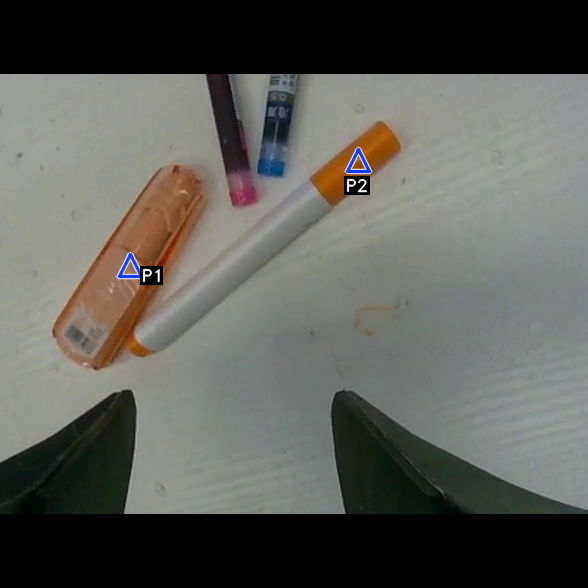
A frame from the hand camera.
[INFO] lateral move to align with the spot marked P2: Right: 0.041 m
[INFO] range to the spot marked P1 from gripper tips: 0.079 m
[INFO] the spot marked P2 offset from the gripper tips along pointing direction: 0.079 m
